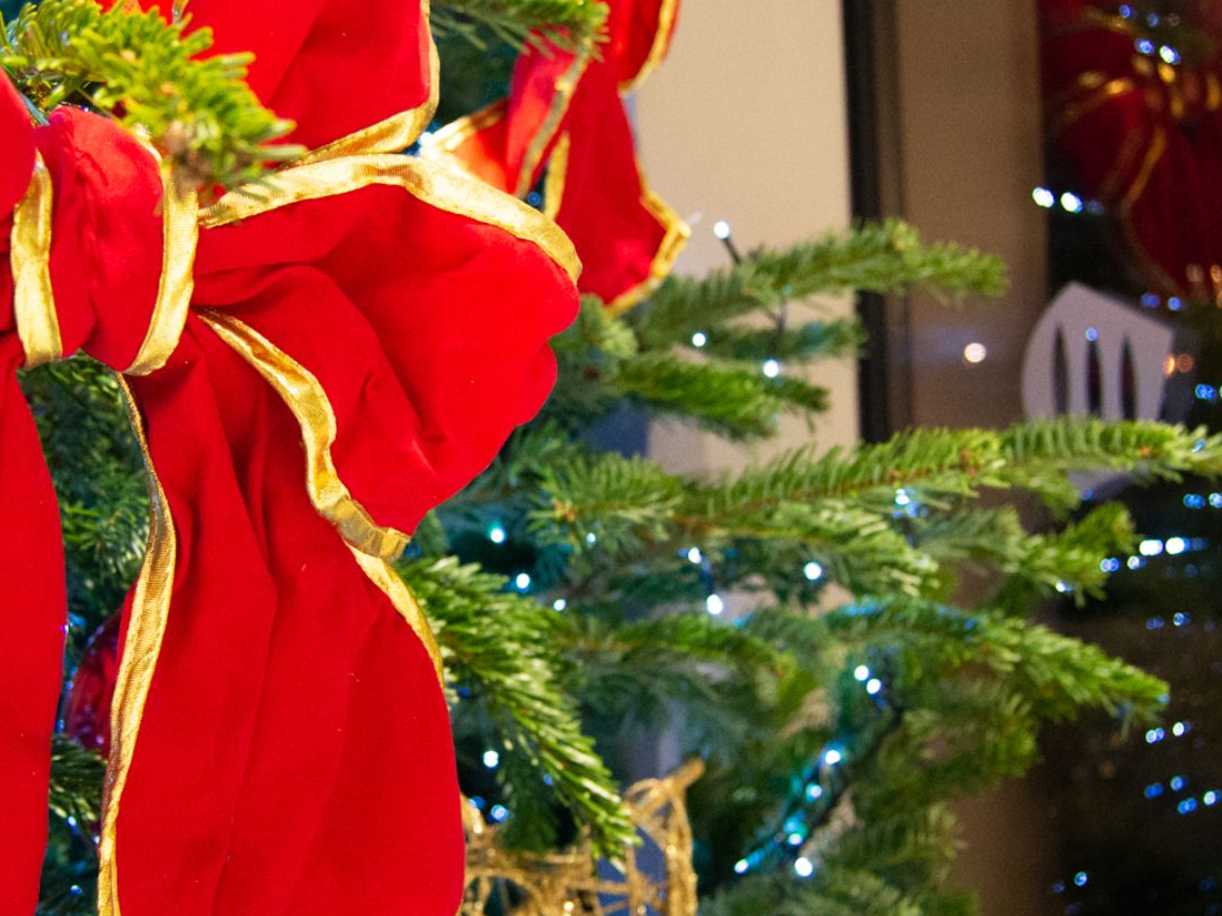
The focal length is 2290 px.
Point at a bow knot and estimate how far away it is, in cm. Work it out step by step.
Position in the image: (102, 247)
Edge pixels: (93, 113), (111, 368)
Size in pixels = √((111 − 93)² + (368 − 113)²) = 256 px
Real size ≈ 5.2 cm
Depth = focal length × real size / size in pixels = 2290 × 5.2 / 256 = 46.5 cm
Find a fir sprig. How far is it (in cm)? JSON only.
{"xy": [145, 84], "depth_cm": 41.8}
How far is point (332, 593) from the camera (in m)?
0.55
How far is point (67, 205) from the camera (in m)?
0.47
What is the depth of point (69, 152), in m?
0.48
